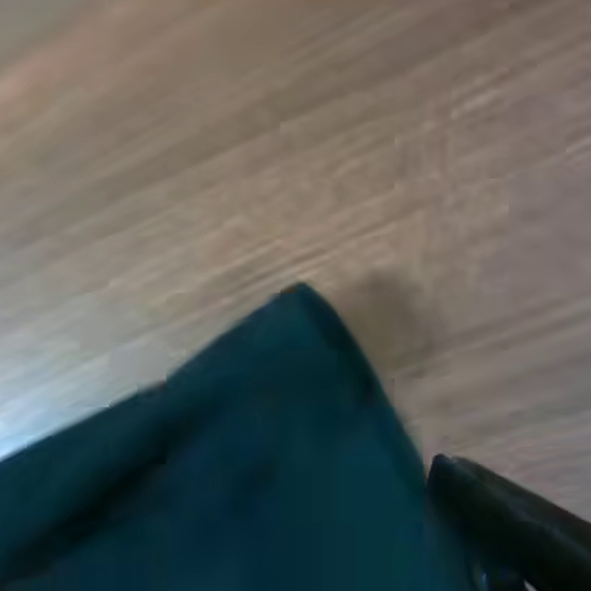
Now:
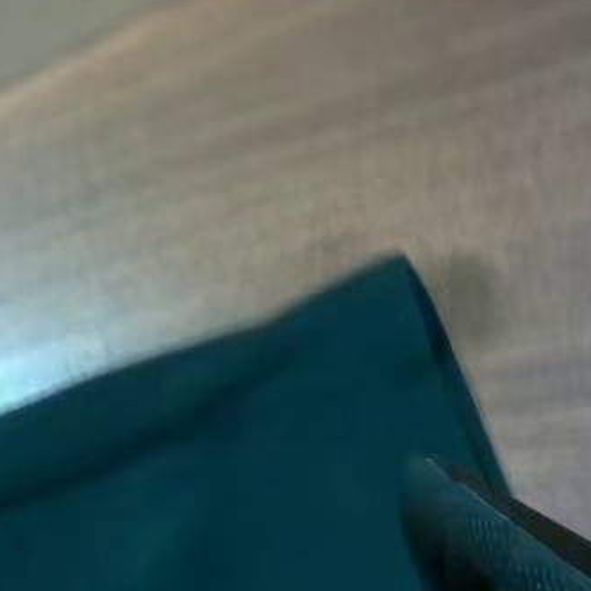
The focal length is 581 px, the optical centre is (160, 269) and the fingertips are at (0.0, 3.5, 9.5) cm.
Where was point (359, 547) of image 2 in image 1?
out of view
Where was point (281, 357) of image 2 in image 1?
[199, 413]
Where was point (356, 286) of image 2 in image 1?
[260, 326]
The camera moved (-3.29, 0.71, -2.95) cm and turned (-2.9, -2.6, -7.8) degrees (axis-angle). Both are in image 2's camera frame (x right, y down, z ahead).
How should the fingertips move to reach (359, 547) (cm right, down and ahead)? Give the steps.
Match in image 1: out of view, so can't triangulate
Depth by eye ≈ 19.6 cm
Right of the camera = (x − centre x) × depth / focal length = (359 − 160) × 19.6 / 581 = 6.7 cm
Down from the camera = (y − centre y) × depth / focal length = (547 − 269) × 19.6 / 581 = 9.4 cm
Offset = (right, down, depth) − fingertips = (6.7, 9.4, 19.6) − (0.0, 3.5, 9.5) = (6.7, 5.9, 10.1) cm
Between the fingers? no
